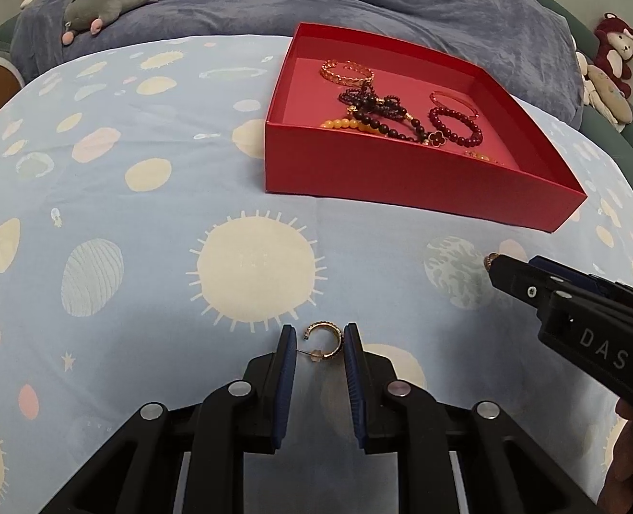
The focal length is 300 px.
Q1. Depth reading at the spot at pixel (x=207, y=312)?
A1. I'd say 13.0 cm.

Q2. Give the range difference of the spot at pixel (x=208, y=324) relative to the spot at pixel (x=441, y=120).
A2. My estimate is -13.3 cm.

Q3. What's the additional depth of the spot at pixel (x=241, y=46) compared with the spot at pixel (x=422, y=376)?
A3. It's 18.9 cm deeper.

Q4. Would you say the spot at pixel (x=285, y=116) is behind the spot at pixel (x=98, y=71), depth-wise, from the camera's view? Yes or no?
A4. No.

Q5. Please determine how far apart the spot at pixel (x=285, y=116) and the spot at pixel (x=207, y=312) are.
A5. Best guess: 16.7 cm.

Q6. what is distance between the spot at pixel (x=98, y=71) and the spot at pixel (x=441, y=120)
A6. 45.6 cm

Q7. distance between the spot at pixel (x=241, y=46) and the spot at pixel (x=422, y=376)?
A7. My estimate is 41.7 cm.

